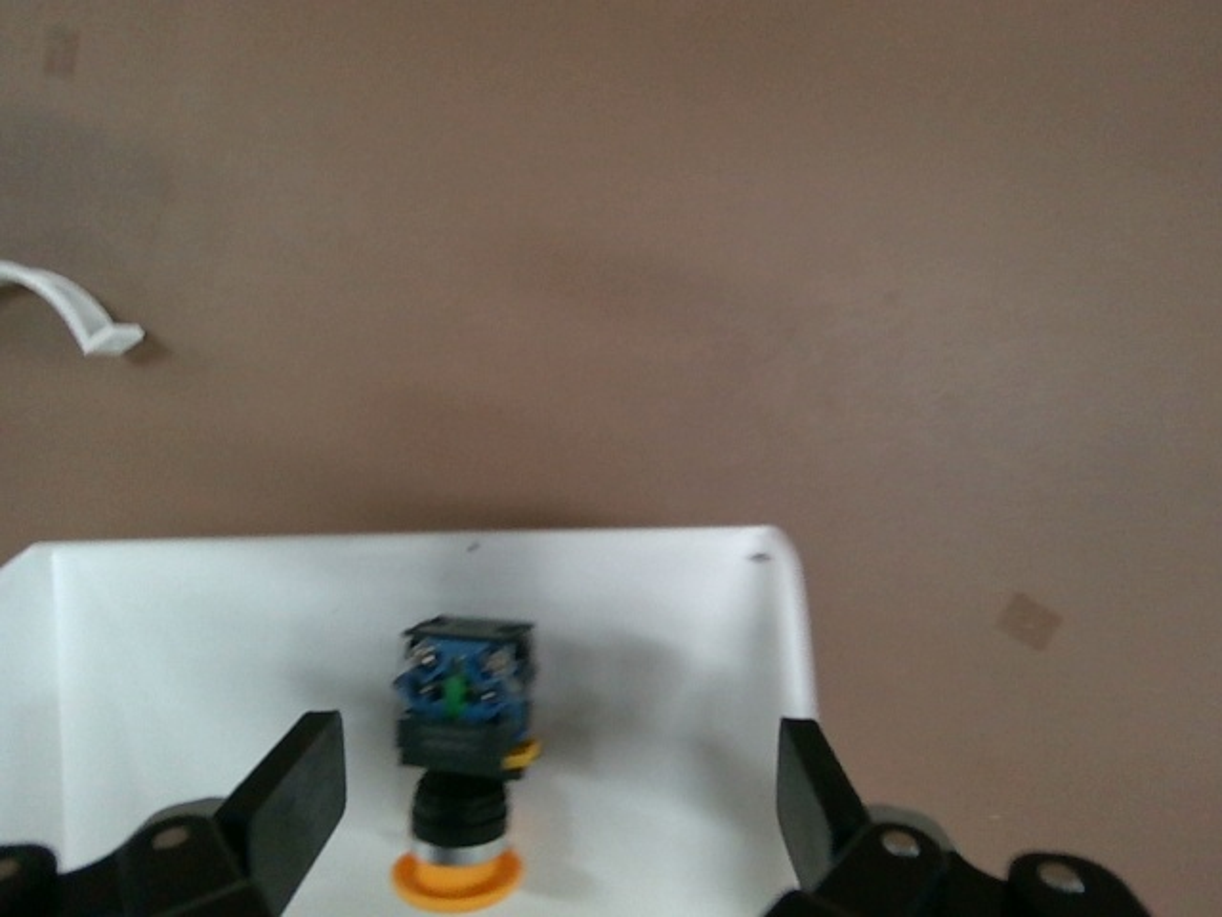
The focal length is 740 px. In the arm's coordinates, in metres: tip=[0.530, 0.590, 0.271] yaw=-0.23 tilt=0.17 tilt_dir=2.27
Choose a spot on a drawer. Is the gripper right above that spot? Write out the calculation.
Drawer: pixel (650, 633)
Where the gripper would land: (613, 641)
Error right in the picture ≈ 0.012 m
Error up in the picture ≈ 0.003 m
Picture right, in the arm's axes = (cos(yaw), sin(yaw)) = (cos(-0.23), sin(-0.23)) = (0.974, -0.228)
Picture up, in the arm's axes = (-sin(yaw), cos(yaw)) = (0.228, 0.974)
Move = error right · picture right + error up · picture up = 0.012 · (0.974, -0.228) + 0.003 · (0.228, 0.974) = (0.012, 0.000) m
Target = tip + move = (0.530, 0.590) + (0.012, 0.000) = (0.542, 0.590) m
Distance to move = √(0.012² + 0.000²) = 0.012 m
Lined up (within 0.02 m)? 0.012 < 0.02, so yes
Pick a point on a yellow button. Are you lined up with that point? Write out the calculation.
Yellow button: pixel (461, 767)
Where the gripper would land: (613, 641)
Error right in the picture ≈ -0.044 m
Error up in the picture ≈ -0.033 m
Picture right, in the arm's axes = (cos(yaw), sin(yaw)) = (cos(-0.23), sin(-0.23)) = (0.974, -0.228)
Picture up, in the arm's axes = (-sin(yaw), cos(yaw)) = (0.228, 0.974)
Move = error right · picture right + error up · picture up = -0.044 · (0.974, -0.228) + (-0.033) · (0.228, 0.974) = (-0.050, -0.022) m
Target = tip + move = (0.530, 0.590) + (-0.050, -0.022) = (0.480, 0.568) m
Distance to move = √((-0.050)² + (-0.022)²) = 0.055 m
Lined up (within 0.02 m)? 0.055 ≥ 0.02, so no
